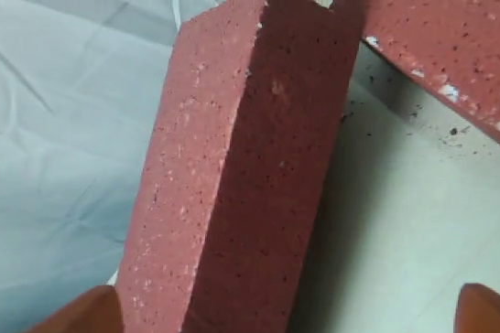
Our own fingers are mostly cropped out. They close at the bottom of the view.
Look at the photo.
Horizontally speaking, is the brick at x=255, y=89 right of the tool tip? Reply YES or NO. NO.
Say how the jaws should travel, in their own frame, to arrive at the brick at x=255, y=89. 0.5 in to the left, 2.0 in up, 3.1 in forward.
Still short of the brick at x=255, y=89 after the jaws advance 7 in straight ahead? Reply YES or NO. NO.
